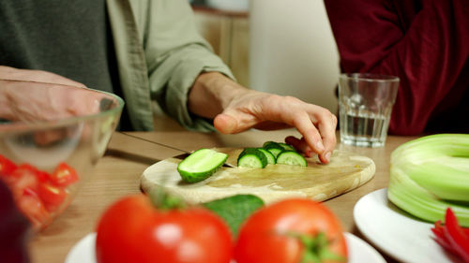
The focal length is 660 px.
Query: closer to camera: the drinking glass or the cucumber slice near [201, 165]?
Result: the cucumber slice
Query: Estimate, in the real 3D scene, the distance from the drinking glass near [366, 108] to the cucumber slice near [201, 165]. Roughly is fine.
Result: roughly 0.36 meters
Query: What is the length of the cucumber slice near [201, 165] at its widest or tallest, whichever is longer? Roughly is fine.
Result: roughly 0.06 meters
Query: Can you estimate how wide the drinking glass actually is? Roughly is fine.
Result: roughly 0.08 meters
